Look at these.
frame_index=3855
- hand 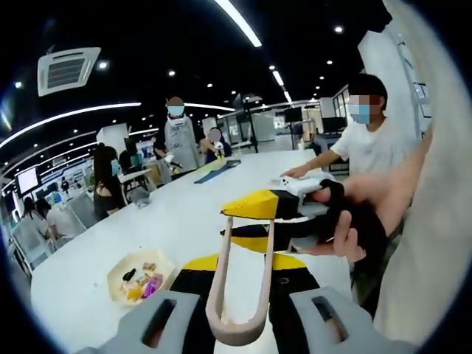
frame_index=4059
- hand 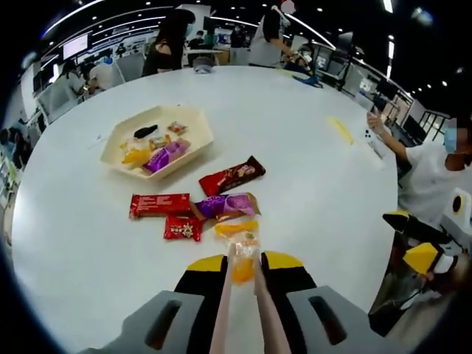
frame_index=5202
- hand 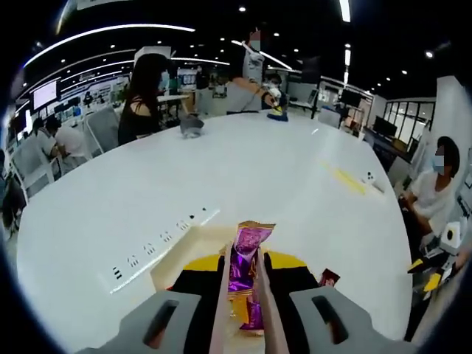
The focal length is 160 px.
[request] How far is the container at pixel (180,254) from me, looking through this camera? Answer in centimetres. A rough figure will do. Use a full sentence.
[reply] Measured from the camera, the container at pixel (180,254) is 22 centimeters away.
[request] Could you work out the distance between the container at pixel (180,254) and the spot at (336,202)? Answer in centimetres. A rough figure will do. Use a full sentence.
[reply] Measured in 3D, the distance from the container at pixel (180,254) to the spot at (336,202) is 42 centimeters.
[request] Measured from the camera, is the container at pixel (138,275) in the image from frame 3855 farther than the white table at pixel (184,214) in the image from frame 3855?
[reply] Nope
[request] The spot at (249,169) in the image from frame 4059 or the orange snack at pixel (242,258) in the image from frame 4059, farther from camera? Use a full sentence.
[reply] For the spot at (249,169) in the image from frame 4059 versus the orange snack at pixel (242,258) in the image from frame 4059, the deeper object is the spot at (249,169) in the image from frame 4059.
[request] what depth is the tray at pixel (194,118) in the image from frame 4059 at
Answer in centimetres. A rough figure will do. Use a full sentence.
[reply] The depth of the tray at pixel (194,118) in the image from frame 4059 is 30 centimeters.
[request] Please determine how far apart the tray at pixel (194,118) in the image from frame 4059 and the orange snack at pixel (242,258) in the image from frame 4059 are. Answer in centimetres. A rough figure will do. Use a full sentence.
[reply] The tray at pixel (194,118) in the image from frame 4059 and the orange snack at pixel (242,258) in the image from frame 4059 are 28 centimeters apart.
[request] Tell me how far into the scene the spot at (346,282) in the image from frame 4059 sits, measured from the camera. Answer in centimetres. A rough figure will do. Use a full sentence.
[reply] The spot at (346,282) in the image from frame 4059 appears at a camera distance of 15 centimeters.
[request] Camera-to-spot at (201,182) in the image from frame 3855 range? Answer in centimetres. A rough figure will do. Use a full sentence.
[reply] The spot at (201,182) in the image from frame 3855 lies at roughly 107 centimeters from the camera.
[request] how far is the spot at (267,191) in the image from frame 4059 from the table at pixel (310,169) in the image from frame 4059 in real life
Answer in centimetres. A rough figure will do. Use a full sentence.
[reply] The 3D distance between the table at pixel (310,169) in the image from frame 4059 and the spot at (267,191) in the image from frame 4059 comes to 11 centimeters.
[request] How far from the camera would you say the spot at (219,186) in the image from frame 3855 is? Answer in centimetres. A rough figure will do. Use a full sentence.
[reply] The distance between the lens and the spot at (219,186) in the image from frame 3855 is 90 centimeters.
